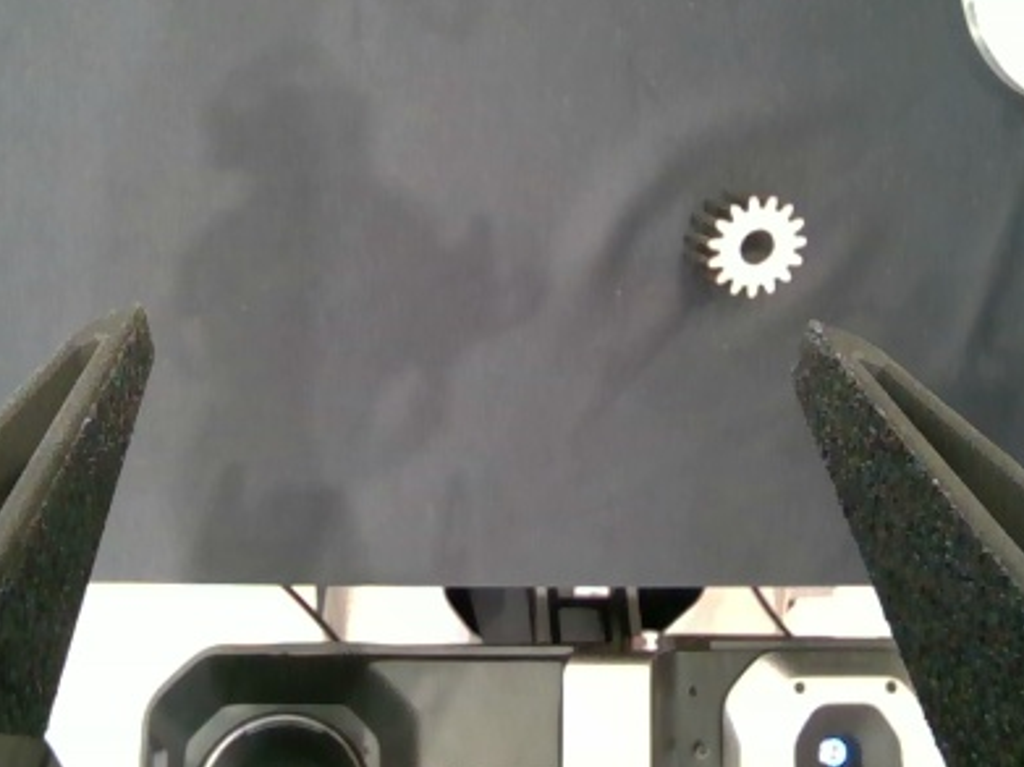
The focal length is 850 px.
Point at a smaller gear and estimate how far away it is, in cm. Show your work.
Location: (745, 234)
Edge pixels: (691, 254), (805, 241)
Size in pixels = sqrt((805 - 691)^2 + (254 - 241)^2) = 115 px
Actual size ≈ 4.5 cm
Depth = focal length * actual size / size in pixels = 850 * 4.5 / 115 = 33.3 cm
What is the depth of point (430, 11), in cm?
32.9
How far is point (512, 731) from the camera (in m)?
0.478
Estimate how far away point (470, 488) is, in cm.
39.9
